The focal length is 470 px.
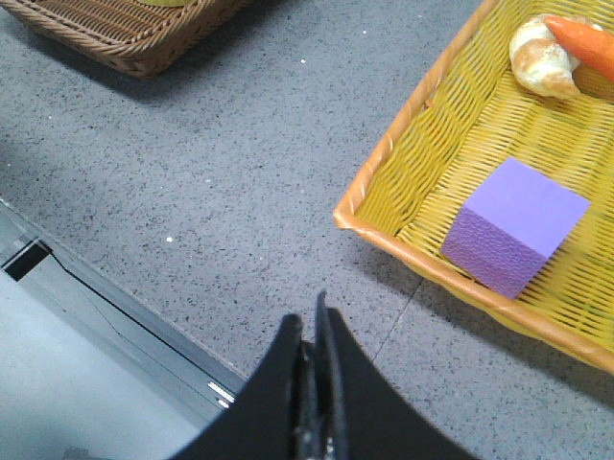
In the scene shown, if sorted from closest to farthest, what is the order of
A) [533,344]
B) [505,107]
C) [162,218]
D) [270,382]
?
[270,382] < [533,344] < [162,218] < [505,107]

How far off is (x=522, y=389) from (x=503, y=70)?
299mm

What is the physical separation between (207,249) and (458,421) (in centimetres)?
20.9

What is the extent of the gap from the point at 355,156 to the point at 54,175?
0.256 meters

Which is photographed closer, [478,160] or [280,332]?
[280,332]

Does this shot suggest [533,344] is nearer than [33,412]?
Yes

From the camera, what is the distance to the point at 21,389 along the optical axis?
3.447 ft

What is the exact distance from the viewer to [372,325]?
0.331 metres

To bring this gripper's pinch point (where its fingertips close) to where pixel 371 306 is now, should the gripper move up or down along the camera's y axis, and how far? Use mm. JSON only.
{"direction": "down", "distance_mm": 31}

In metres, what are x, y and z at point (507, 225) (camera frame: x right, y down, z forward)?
(0.126, 0.004, 0.295)

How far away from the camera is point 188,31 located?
0.441m

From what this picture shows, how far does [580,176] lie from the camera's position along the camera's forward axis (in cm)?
40.2

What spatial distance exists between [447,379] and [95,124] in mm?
363

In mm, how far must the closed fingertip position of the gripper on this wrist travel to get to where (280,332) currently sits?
19

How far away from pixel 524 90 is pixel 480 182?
0.129 metres

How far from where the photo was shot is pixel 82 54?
0.486 m

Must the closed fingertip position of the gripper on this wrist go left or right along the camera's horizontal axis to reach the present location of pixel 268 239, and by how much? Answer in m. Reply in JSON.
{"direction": "left", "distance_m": 0.031}

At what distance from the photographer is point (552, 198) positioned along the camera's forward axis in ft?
1.014

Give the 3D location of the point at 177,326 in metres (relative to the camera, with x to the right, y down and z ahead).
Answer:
(-0.088, 0.074, 0.327)

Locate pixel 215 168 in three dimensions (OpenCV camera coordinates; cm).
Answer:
(-7.7, -4.4, 40.8)

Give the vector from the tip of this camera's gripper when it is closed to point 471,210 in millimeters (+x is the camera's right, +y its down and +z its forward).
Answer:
(104, -37, 185)

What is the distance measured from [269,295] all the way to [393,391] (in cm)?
26.8

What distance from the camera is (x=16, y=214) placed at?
37.7cm

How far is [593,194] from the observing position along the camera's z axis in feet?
1.291

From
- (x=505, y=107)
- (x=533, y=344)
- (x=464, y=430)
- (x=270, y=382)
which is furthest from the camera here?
(x=505, y=107)

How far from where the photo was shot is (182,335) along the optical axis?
0.325 m

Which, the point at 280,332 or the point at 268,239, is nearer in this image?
the point at 280,332
